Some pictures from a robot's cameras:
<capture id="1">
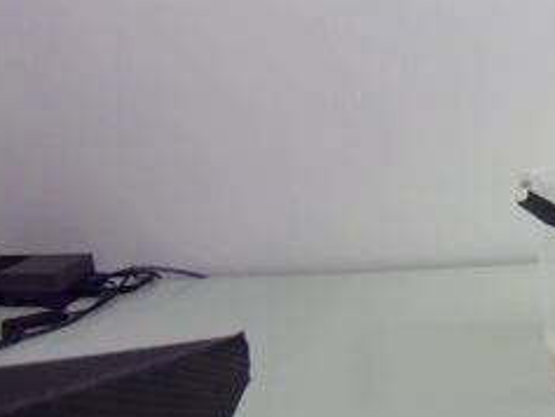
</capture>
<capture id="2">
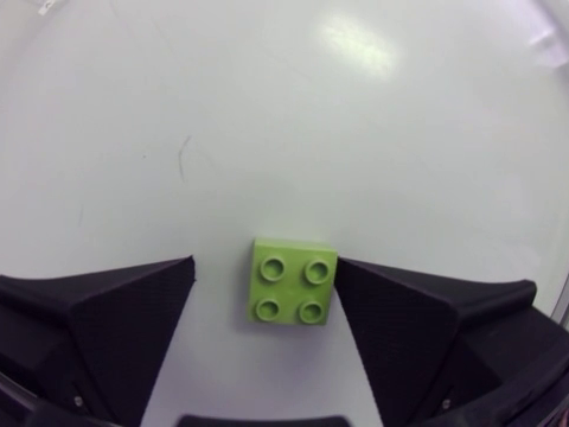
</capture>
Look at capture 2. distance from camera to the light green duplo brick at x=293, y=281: 97 millimeters
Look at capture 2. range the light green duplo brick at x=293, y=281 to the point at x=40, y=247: 141 millimeters
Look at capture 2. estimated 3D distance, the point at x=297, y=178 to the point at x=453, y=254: 94 millimeters
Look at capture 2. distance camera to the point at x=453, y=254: 123 millimeters
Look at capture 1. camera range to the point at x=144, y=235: 878 millimeters
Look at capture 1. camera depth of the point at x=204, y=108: 808 millimeters
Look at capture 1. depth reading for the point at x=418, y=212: 768 millimeters
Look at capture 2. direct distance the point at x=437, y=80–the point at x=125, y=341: 177 millimeters
